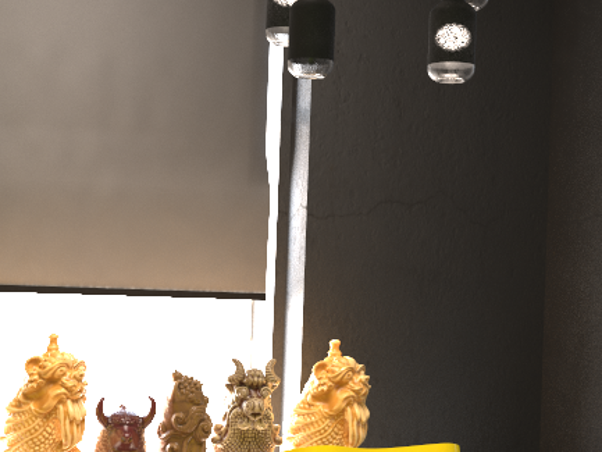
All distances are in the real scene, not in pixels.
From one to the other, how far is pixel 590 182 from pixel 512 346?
0.77 meters

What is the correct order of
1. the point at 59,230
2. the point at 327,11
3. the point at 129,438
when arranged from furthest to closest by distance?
the point at 59,230 > the point at 129,438 > the point at 327,11

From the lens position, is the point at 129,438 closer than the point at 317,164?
Yes

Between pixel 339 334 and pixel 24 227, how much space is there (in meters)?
1.36

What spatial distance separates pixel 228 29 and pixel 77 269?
46.9 inches

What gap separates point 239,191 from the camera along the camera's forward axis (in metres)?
5.16

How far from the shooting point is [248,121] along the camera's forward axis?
5188mm

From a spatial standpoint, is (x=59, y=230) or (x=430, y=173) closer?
(x=59, y=230)

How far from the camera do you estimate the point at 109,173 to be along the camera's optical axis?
4.96 metres

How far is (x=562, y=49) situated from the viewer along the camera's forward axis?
5.40 metres

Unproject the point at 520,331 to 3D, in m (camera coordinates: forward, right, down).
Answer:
(5.39, 0.93, 0.45)

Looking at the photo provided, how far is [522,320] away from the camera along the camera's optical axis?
5392 millimetres

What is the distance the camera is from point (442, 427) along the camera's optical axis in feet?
17.2

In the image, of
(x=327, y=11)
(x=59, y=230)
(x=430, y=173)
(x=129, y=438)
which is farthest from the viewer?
(x=430, y=173)

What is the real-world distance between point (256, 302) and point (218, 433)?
989 mm

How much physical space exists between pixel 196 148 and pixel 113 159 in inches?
14.2

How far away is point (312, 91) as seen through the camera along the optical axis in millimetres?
5056

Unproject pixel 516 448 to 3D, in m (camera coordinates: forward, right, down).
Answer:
(5.37, 0.91, 0.95)

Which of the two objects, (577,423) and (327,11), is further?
(577,423)

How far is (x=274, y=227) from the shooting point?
524 cm

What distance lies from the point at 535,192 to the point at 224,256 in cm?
138

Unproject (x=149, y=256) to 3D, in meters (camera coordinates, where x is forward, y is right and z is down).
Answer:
(5.02, -0.62, 0.13)

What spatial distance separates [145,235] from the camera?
197 inches
